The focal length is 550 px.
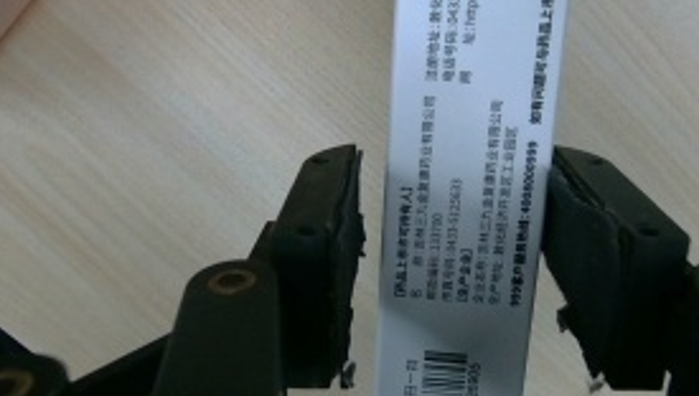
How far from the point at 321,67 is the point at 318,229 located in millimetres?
116

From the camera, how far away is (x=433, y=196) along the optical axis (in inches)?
3.11

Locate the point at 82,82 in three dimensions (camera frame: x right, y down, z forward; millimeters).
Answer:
(-90, -40, 194)

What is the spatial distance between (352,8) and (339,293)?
0.12 meters

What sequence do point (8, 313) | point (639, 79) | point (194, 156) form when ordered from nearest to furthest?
point (639, 79) → point (194, 156) → point (8, 313)

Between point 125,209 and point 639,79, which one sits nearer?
point 639,79

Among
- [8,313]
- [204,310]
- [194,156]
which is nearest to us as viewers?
[204,310]

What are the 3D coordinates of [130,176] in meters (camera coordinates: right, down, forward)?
(-0.076, -0.008, 0.202)

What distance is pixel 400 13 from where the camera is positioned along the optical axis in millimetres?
72

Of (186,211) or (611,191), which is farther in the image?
(186,211)

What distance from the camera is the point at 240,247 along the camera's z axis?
0.676 feet

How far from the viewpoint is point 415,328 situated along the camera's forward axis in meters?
0.08

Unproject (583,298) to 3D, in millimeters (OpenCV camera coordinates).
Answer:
(35, 15, 81)

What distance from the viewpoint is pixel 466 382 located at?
0.09m

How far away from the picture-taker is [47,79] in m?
0.20

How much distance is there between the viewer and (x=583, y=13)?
6.67 inches

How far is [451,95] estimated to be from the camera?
0.07 m

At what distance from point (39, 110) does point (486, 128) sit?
17.7cm

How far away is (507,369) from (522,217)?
0.079ft

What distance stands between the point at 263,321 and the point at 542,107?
0.151 feet

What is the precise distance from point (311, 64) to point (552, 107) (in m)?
0.12

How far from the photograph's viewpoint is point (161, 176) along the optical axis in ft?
0.66

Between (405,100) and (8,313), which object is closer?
(405,100)
